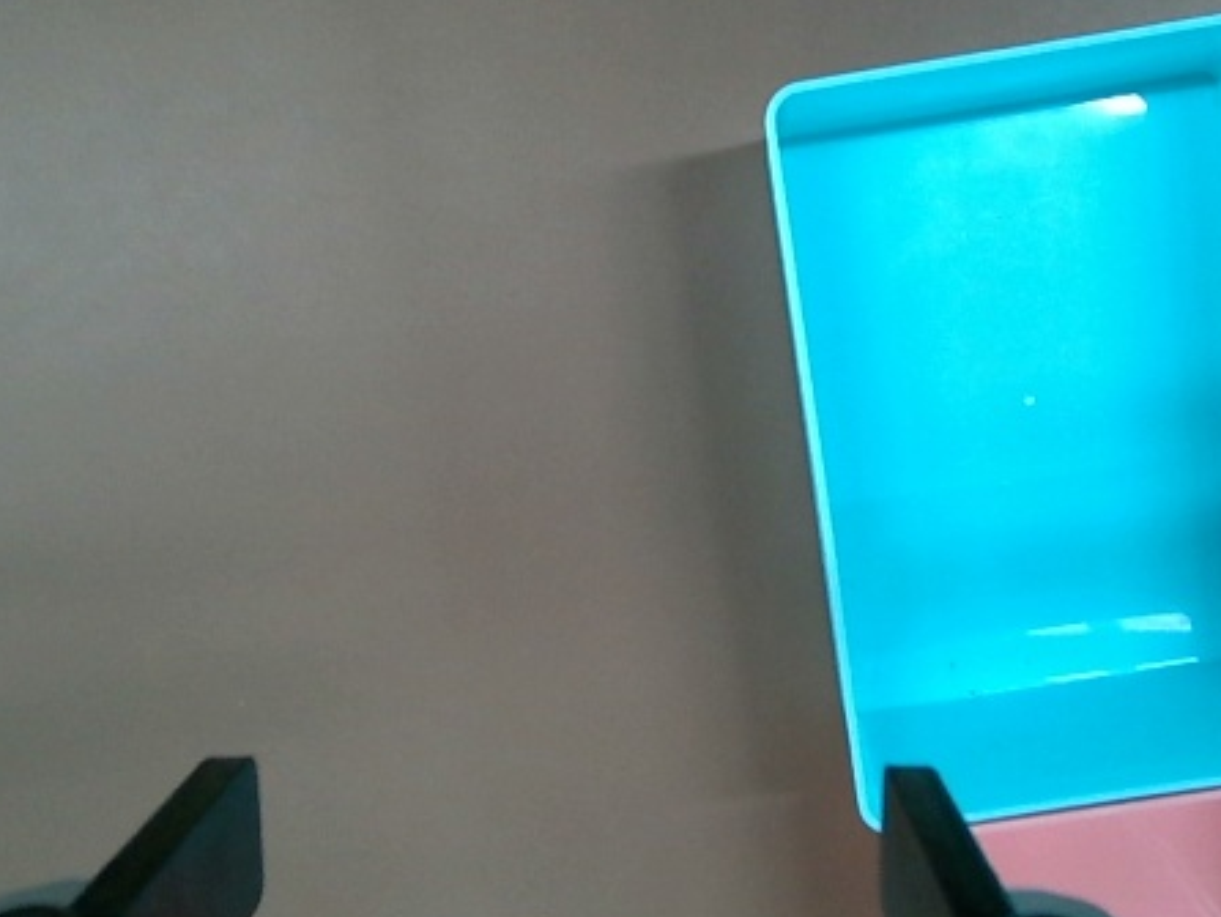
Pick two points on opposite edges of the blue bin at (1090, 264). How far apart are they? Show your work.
True size ≈ 32.4 cm
Edges: (1065, 43), (1166, 791)
Size in the image = √((1166 - 1065)² + (791 - 43)²) = 755 px
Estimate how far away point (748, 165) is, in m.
0.52
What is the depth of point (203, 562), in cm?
55.2
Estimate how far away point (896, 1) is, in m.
0.51
